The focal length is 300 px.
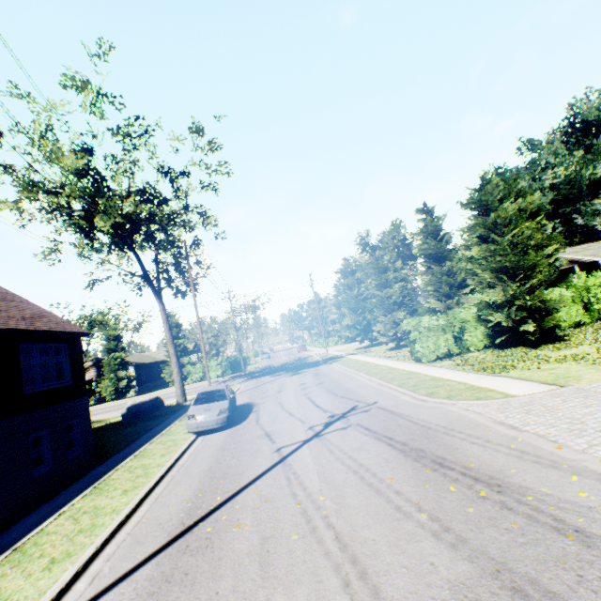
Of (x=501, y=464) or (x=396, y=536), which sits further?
(x=501, y=464)

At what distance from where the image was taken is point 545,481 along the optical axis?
4910 mm

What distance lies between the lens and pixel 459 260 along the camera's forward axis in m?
26.6

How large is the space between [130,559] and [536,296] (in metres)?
18.6

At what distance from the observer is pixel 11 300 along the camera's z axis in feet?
51.0

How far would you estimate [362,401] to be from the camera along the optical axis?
41.5 ft

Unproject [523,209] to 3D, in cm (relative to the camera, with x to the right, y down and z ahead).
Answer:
(1746, -710, 2353)

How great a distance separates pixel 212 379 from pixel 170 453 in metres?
31.3

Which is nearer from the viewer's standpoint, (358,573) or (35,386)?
(358,573)

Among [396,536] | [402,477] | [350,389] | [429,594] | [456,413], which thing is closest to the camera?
[429,594]

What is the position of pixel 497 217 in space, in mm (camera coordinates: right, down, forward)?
(10864, -4589, 16594)

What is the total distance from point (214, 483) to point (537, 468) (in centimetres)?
703

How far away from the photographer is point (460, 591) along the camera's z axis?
3369mm

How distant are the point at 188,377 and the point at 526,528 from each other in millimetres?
43858

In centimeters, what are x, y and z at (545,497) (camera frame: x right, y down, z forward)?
(370, 298, 455)

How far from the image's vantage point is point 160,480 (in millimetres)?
8641

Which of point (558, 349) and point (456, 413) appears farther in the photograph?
point (558, 349)

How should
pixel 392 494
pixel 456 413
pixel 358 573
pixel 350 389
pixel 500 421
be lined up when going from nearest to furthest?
pixel 358 573 → pixel 392 494 → pixel 500 421 → pixel 456 413 → pixel 350 389

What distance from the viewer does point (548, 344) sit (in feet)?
52.0

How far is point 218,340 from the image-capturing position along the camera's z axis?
72.8 metres

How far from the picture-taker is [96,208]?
22.6 metres

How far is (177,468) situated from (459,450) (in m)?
8.16

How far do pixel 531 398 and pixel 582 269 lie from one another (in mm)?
40314
